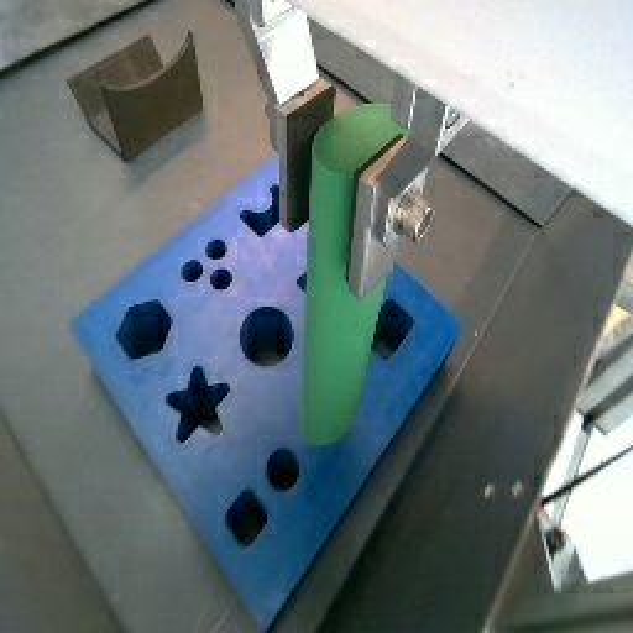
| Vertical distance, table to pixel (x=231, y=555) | 0.049 m |
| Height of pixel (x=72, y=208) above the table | 0.000 m |
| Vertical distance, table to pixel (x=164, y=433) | 0.050 m |
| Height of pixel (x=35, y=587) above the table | 0.029 m |
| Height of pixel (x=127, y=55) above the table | 0.031 m |
